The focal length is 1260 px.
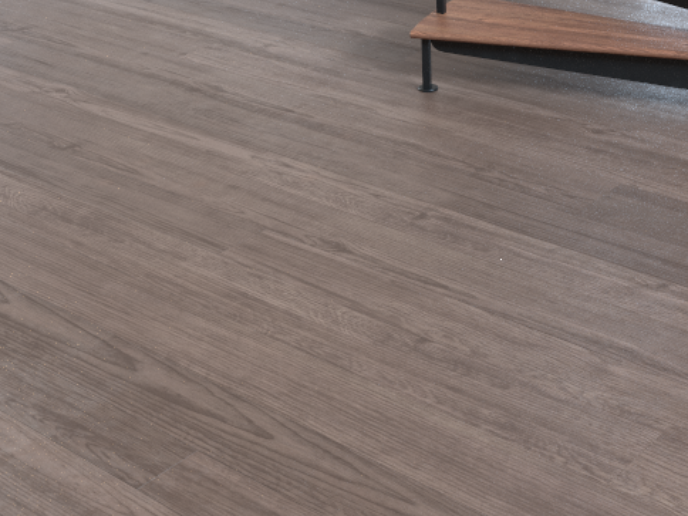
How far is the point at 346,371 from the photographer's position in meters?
2.38

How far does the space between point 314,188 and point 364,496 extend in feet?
3.99

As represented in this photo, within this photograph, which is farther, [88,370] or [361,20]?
[361,20]

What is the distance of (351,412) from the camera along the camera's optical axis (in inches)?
89.0

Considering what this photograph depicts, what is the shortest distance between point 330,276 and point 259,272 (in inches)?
6.2

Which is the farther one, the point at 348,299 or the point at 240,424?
the point at 348,299

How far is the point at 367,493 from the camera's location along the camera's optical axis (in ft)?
6.73

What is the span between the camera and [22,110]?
370 cm

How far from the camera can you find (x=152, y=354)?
97.6 inches

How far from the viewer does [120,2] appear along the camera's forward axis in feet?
15.1

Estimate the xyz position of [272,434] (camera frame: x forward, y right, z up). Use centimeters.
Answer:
(222, -13, -31)

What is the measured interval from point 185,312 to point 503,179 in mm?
920

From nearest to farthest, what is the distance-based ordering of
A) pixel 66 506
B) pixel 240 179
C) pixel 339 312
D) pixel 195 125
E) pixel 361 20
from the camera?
pixel 66 506 → pixel 339 312 → pixel 240 179 → pixel 195 125 → pixel 361 20

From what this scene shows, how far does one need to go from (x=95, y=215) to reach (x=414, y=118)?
37.0 inches

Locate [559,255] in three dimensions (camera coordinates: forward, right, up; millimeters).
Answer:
(2741, 472, 6)

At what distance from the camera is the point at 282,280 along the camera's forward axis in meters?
2.71

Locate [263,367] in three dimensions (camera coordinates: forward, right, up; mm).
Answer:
(2412, -152, -209)

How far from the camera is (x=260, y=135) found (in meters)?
3.44

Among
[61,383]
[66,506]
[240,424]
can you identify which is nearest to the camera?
[66,506]

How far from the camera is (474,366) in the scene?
7.78 ft

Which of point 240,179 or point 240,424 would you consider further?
point 240,179

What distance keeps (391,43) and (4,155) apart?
1.30 metres

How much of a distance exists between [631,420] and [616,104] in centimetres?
152
